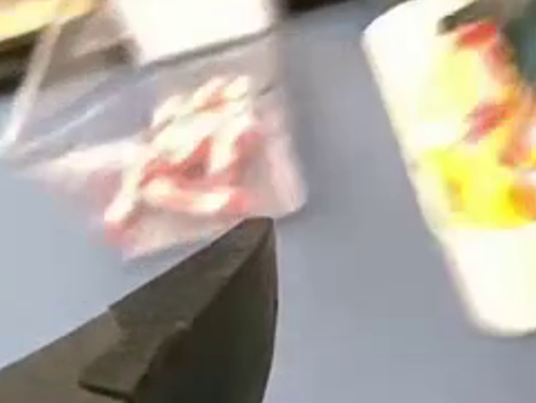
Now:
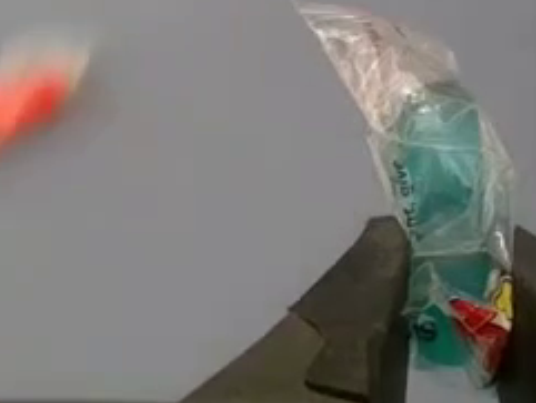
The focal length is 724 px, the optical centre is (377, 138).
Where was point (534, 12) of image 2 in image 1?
[282, 304]
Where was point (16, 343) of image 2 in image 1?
out of view
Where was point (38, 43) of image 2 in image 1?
out of view
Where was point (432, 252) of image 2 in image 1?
moved
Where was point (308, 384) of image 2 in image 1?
on the gripper
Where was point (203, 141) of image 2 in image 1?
out of view
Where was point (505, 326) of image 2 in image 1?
on the gripper
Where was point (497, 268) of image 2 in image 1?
on the gripper
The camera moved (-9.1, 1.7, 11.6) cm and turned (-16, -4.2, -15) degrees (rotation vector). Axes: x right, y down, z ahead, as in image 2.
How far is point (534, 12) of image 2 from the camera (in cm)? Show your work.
In image 1: (282, 304)
Lens distortion: small
With the camera's turn undone = (282, 304) rotated by (16, 4.2, 15) degrees = (324, 78)
Shift in x = 324 - 534 = -210 px
Pixels from centre = 324 - 377 = -53 px
Depth = (focal length · move right - pixels from centre · move ahead) / shift = (724 · (-9.1) - (-53) · 11.6) / (-210) = (-6588.4 - (-614.8)) / (-210) = -5973.6 / (-210) = 28.4 cm
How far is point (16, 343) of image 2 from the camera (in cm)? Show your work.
In image 1: out of view, so can't triangulate
Depth ≈ 22.7 cm
